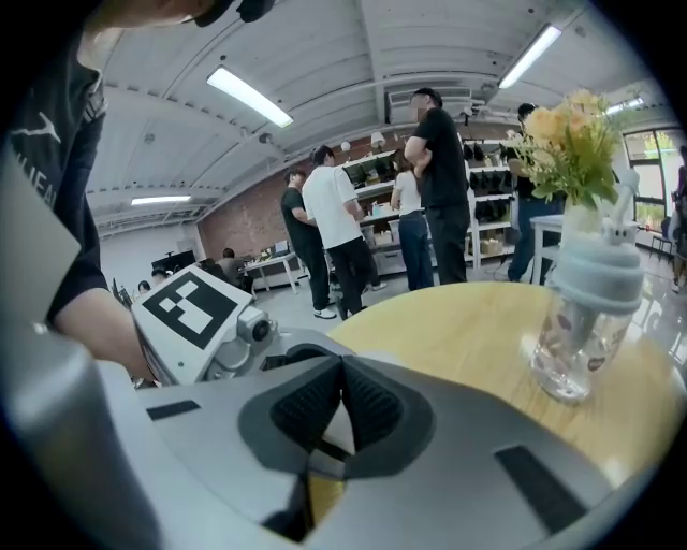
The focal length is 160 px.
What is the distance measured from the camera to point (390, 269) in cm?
242.9

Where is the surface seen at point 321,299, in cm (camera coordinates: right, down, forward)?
(-31.4, 28.6, 200.0)

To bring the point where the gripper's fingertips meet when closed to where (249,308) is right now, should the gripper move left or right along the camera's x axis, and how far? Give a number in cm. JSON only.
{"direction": "left", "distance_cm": 7.3}

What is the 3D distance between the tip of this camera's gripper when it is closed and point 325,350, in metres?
0.04

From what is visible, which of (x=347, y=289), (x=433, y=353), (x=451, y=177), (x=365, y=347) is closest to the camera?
(x=433, y=353)

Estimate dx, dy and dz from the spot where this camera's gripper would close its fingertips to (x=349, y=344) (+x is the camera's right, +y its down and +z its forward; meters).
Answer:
(0.012, 0.067, 0.165)

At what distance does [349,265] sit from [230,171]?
11.678ft

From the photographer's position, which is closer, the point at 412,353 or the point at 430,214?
the point at 412,353

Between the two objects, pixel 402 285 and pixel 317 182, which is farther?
pixel 402 285

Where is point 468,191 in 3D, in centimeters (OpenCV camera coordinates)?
(170.3, -118.4, 178.2)

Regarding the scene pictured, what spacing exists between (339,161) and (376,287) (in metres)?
2.31

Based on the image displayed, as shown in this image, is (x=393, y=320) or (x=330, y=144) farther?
(x=330, y=144)

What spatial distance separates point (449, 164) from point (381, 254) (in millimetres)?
1625

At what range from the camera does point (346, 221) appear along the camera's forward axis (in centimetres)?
125.2

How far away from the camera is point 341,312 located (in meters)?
1.74

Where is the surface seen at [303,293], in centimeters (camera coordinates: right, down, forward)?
(-82.3, 33.1, 300.0)

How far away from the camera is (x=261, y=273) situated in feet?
11.92

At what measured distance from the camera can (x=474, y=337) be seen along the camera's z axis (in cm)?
20.3

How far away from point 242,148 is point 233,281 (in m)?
2.45

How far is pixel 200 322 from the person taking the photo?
0.08 metres

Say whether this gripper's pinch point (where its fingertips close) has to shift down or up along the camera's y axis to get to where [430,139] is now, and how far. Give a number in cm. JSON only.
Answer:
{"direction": "up", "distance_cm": 82.9}

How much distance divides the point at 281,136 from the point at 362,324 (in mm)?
3421

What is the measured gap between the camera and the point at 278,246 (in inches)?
128.08

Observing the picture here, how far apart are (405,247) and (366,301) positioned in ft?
2.79

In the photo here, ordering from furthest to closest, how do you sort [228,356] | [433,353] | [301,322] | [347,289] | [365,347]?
[301,322], [347,289], [365,347], [433,353], [228,356]

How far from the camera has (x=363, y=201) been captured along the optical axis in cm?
254.5

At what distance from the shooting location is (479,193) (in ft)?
5.94
